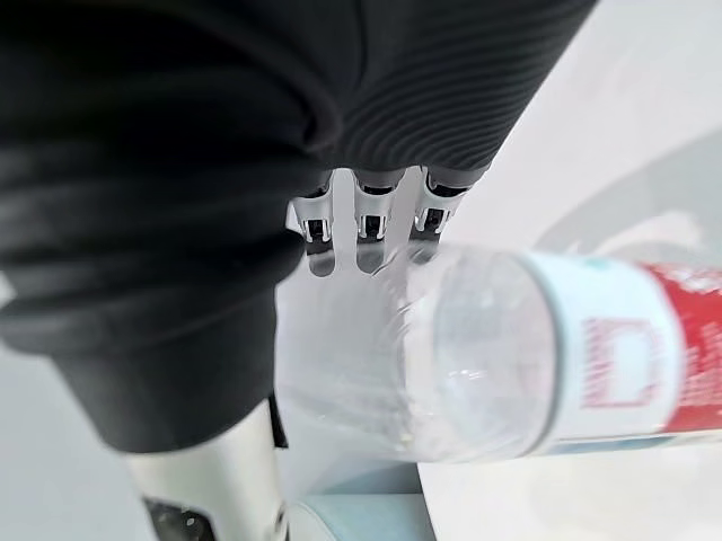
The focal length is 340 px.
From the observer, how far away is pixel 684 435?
0.09 m

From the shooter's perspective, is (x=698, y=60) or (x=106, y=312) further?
(x=698, y=60)

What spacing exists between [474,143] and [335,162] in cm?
3.3

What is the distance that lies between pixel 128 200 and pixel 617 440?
0.12 metres

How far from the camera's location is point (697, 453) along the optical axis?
123mm

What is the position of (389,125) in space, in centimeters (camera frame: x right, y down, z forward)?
(0.8, -3.2, 6.9)

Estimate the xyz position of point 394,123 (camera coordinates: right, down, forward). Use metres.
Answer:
(0.009, -0.032, 0.068)

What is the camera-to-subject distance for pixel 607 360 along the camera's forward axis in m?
0.09

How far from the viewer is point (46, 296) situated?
0.152 feet

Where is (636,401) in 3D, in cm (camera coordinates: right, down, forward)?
(7.4, 3.1, 8.7)

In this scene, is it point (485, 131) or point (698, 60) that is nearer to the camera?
point (485, 131)

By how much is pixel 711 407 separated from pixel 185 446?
0.13 m

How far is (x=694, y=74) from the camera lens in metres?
0.14

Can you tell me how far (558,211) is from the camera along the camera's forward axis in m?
0.21

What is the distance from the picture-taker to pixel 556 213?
21.3cm

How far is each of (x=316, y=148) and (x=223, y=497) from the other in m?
0.07

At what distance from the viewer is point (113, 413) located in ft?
0.18

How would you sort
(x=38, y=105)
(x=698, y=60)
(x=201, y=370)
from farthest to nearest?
1. (x=698, y=60)
2. (x=201, y=370)
3. (x=38, y=105)

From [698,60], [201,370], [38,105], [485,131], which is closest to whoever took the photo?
[38,105]

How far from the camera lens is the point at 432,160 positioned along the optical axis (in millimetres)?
86

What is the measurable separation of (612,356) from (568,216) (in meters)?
0.15

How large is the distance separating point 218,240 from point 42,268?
2.2 centimetres

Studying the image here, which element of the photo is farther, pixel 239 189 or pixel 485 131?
pixel 485 131
